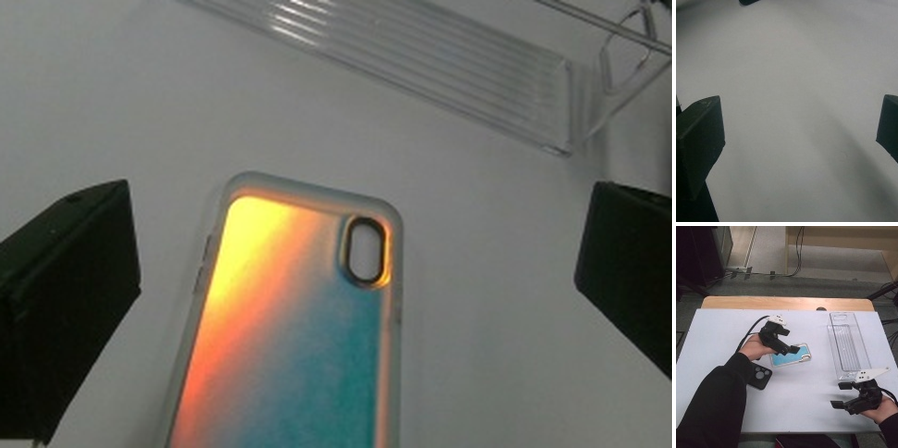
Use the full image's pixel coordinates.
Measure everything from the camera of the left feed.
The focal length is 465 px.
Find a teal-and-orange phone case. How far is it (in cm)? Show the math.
Location: (292, 329)
Opposite edges: (191, 309), (400, 314)
Span in pixels = √((400 − 191)² + (314 − 309)²) = 209 px
True span ≈ 7.8 cm
Distance from the camera = focal length × true span / span in pixels = 465 × 7.8 / 209 = 17.4 cm
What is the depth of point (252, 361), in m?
0.16
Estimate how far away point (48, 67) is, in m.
0.21
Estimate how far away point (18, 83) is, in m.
0.20
